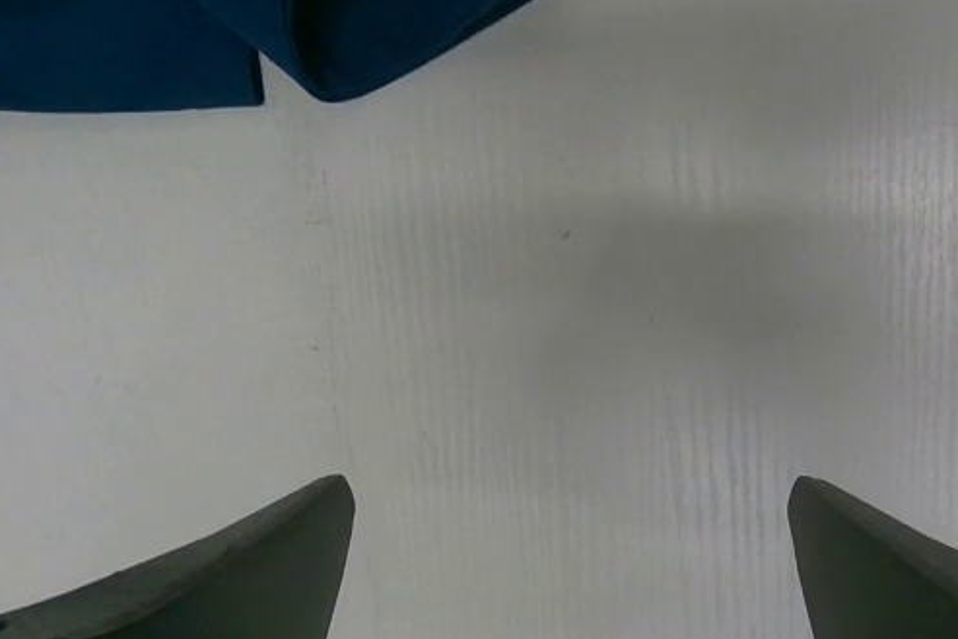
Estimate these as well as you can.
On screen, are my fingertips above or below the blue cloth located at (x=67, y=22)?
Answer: below
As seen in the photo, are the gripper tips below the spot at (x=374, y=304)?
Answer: yes
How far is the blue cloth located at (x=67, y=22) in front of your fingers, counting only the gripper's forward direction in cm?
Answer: 17.9
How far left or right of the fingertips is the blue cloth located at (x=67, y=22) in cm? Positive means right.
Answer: -16.8
